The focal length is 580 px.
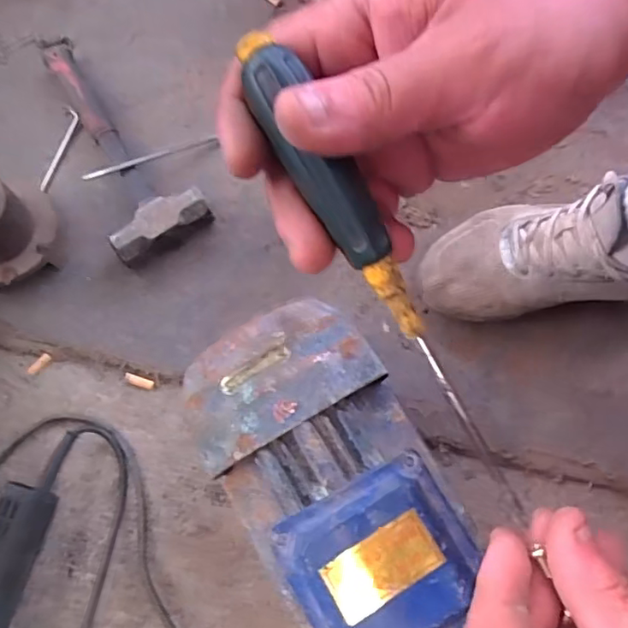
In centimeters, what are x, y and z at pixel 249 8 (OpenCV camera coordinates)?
(-9.2, -43.4, 82.0)

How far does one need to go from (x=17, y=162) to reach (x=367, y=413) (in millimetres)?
564

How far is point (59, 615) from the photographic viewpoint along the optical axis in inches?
22.45

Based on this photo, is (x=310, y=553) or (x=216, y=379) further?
(x=216, y=379)

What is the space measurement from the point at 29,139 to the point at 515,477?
696 millimetres

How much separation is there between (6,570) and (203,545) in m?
0.184

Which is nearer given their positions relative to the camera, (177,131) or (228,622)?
(228,622)

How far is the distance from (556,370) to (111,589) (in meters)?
0.497

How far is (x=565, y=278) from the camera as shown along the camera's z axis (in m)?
0.532

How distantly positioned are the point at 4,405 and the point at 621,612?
639 mm

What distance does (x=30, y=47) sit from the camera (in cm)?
79.0

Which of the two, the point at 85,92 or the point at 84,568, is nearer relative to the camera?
the point at 84,568

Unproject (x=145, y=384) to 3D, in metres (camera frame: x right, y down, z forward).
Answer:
(-0.183, 0.077, 0.630)

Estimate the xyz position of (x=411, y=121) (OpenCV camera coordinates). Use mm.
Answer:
(30, -60, 180)

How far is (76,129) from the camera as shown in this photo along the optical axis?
716 mm

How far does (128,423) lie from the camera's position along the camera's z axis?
2.044 feet

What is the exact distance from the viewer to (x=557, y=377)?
58.9 centimetres

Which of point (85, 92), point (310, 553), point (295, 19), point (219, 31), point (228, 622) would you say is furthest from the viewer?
point (219, 31)

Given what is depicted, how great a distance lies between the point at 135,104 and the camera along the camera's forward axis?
2.444 ft

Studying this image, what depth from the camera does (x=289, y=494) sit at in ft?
1.386

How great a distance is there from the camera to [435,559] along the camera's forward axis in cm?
34.3

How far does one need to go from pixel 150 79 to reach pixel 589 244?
582mm

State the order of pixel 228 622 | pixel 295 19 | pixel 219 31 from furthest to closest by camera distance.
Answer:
pixel 219 31, pixel 228 622, pixel 295 19
